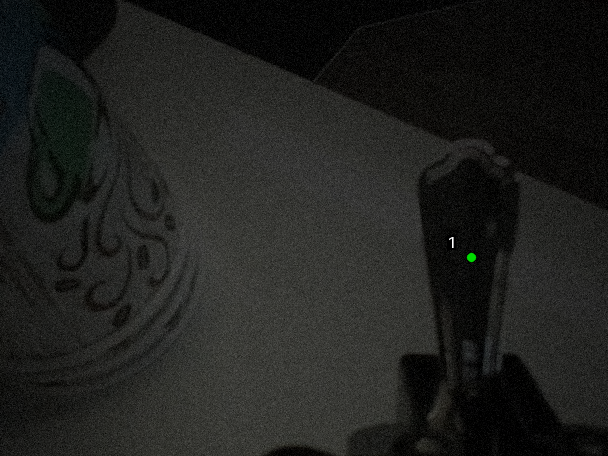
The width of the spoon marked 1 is 1.6 centimetres.
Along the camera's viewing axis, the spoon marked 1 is 16.3 centimetres out.
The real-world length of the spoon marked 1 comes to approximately 5.1 centimetres.
